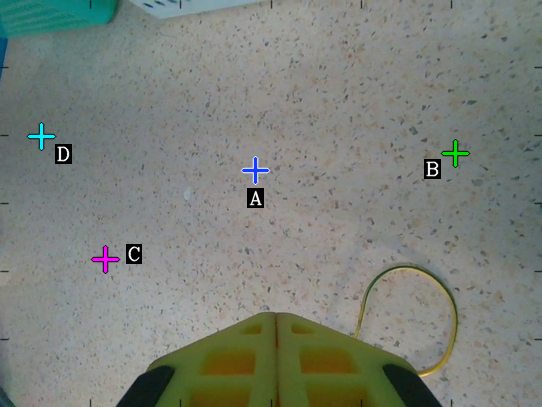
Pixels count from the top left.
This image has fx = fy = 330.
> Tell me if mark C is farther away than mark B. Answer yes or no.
yes
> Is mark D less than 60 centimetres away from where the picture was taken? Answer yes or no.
yes
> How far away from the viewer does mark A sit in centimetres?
22.4 centimetres
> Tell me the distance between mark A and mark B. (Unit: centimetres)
11.9 centimetres
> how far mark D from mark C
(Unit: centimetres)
21.2 centimetres
